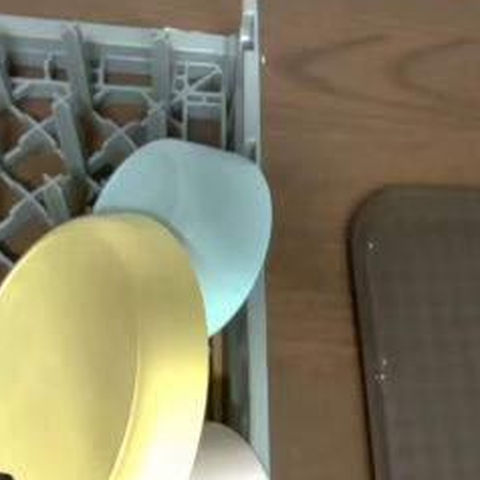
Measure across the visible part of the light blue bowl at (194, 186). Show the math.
Real size ≈ 9.2 cm
Edge pixels: (139, 150), (258, 276)
Size in pixels = √((258 - 139)² + (276 - 150)²) = 173 px
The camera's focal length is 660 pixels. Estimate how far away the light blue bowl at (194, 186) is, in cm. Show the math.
Depth = focal length · real size / size in pixels = 660 · 9.2 / 173 = 35.1 cm
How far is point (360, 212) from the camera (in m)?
0.483
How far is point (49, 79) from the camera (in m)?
0.459
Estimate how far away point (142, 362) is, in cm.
25.3
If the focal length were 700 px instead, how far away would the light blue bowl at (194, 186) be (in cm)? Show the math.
Depth = focal length · real size / size in pixels = 700 · 9.2 / 173 = 37.2 cm
